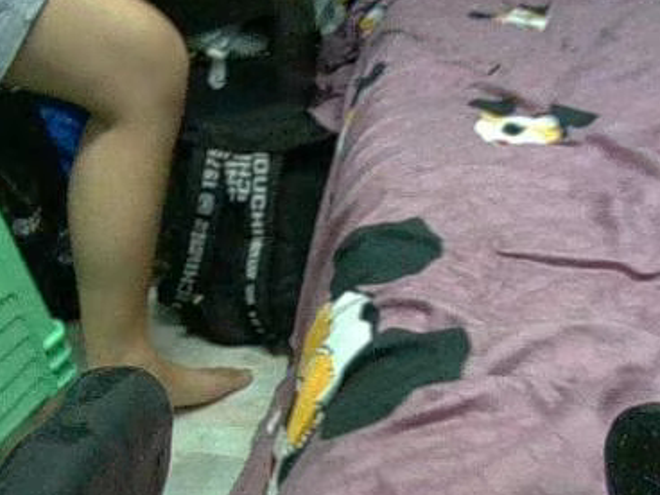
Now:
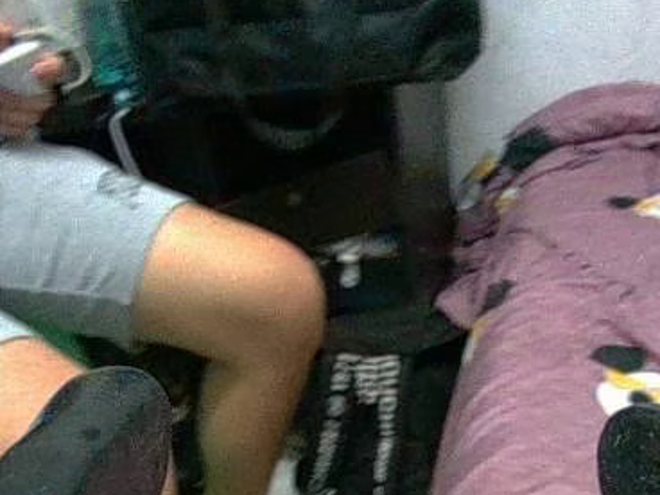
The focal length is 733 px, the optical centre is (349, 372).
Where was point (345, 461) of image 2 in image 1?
[214, 264]
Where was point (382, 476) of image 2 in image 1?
[254, 274]
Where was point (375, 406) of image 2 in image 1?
[246, 204]
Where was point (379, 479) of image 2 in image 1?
[250, 277]
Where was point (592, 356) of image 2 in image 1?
[468, 104]
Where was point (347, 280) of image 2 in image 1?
[214, 80]
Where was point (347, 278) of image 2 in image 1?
[214, 78]
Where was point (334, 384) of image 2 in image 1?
[205, 181]
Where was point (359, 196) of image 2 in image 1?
out of view
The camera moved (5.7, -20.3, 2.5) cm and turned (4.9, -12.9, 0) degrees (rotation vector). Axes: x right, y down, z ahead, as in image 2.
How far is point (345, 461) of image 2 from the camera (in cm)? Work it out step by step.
Match in image 1: (214, 264)
Lens distortion: small
Without the rotation = (214, 264) rotated by (-4.9, 12.9, 0) degrees = (381, 329)
Shift in y = 329 - 461 = -132 px
Pixels from centre = 329 - 372 = -43 px
Depth = (focal length * move down - pixels from centre * move ahead) / shift = (733 * (-20.3) - (-43) * 2.5) / (-132) = (-14879.9 - (-107.5)) / (-132) = -14772.4 / (-132) = 111.9 cm
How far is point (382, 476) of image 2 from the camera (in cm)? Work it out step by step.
Match in image 1: (254, 274)
Lens distortion: small
Without the rotation = (254, 274) rotated by (-4.9, 12.9, 0) degrees = (420, 338)
Shift in y = 338 - 476 = -138 px
Pixels from centre = 338 - 372 = -34 px
Depth = (focal length * move down - pixels from centre * move ahead) / shift = (733 * (-20.3) - (-34) * 2.5) / (-138) = (-14879.9 - (-85)) / (-138) = -14794.9 / (-138) = 107.2 cm
